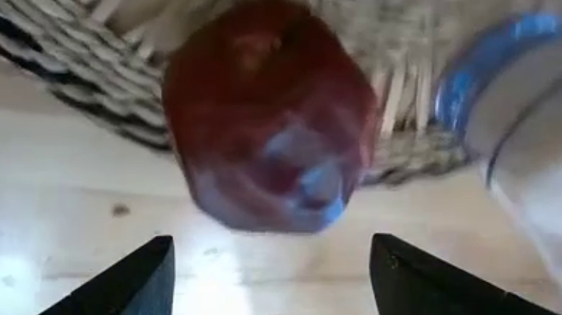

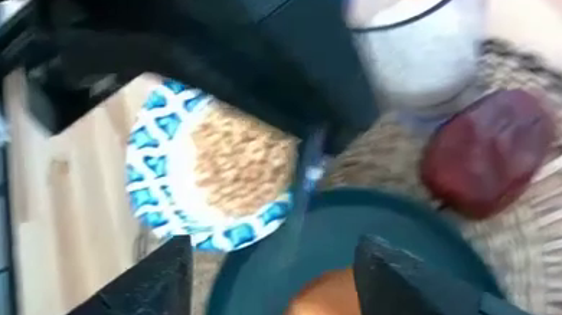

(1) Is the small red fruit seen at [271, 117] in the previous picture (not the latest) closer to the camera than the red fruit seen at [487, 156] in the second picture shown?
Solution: Yes
